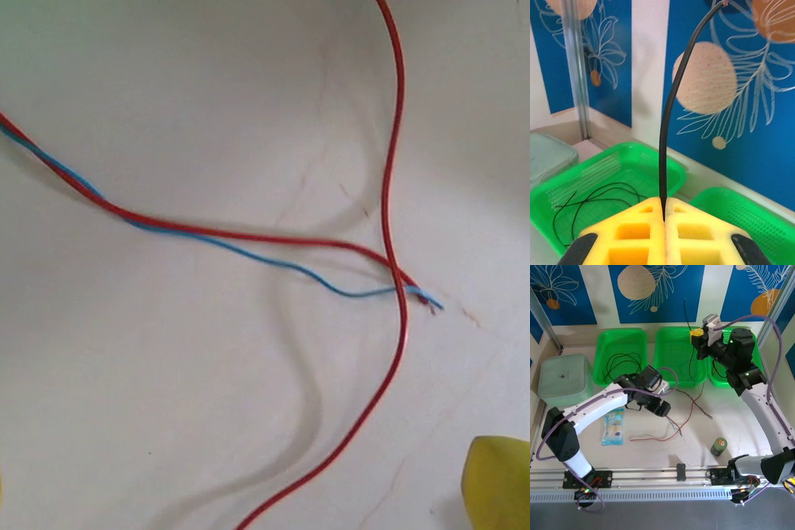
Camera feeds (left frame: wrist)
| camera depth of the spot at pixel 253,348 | 240 millimeters |
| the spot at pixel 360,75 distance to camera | 246 millimeters |
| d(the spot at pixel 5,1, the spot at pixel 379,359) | 226 millimeters |
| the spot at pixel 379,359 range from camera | 257 millimeters |
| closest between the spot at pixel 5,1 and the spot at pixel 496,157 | The spot at pixel 5,1 |
